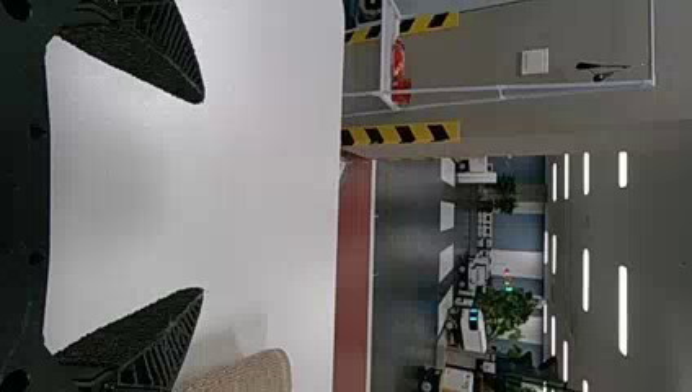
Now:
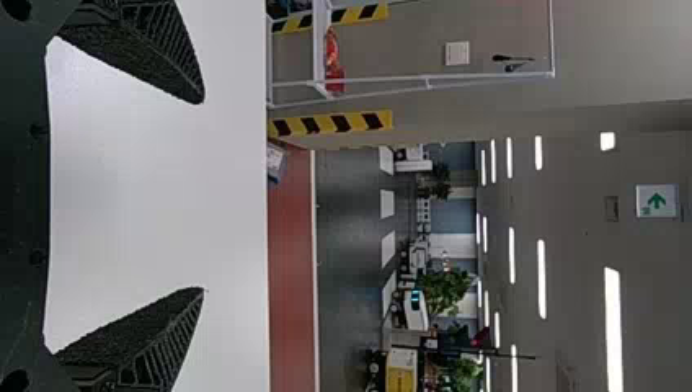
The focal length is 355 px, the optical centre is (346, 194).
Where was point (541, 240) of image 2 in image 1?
[622, 267]
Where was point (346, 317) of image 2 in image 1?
[400, 331]
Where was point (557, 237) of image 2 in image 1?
[644, 265]
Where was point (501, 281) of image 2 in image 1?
[572, 307]
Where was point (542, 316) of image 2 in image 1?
[623, 352]
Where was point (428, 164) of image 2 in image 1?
[492, 176]
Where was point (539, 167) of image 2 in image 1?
[623, 184]
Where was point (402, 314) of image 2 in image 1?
[458, 332]
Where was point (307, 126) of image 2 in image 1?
[371, 136]
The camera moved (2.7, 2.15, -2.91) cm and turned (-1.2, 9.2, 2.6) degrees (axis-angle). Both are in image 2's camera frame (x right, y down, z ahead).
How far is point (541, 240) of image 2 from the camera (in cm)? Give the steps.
Match in image 1: (622, 267)
Lens distortion: small
With the camera's turn undone = (622, 267) rotated by (1.2, -9.2, -2.6) degrees = (542, 242)
Parallax in y = 242 - 240 = 2 px, too small to triangulate
Depth by eye ≈ 579.8 cm
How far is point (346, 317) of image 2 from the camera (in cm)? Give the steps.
Match in image 1: (400, 331)
Lens distortion: small
With the camera's turn undone = (400, 331) rotated by (1.2, -9.2, -2.6) degrees = (348, 320)
Parallax in y = 320 - 317 = 3 px, too small to triangulate
Depth by eye ≈ 418.4 cm
